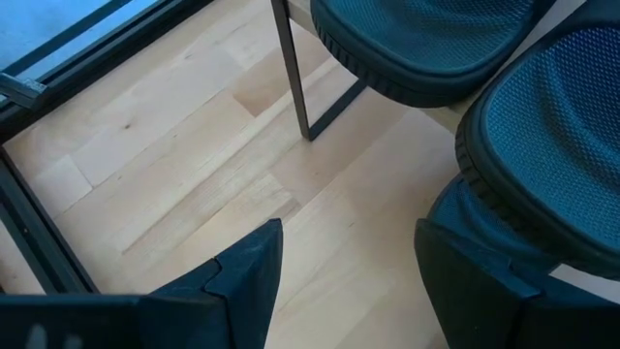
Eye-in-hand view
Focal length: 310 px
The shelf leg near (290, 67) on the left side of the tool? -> yep
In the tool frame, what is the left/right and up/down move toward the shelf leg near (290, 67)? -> left: 2.4 cm, up: 5.3 cm
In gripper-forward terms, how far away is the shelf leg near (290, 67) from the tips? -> around 10.5 cm
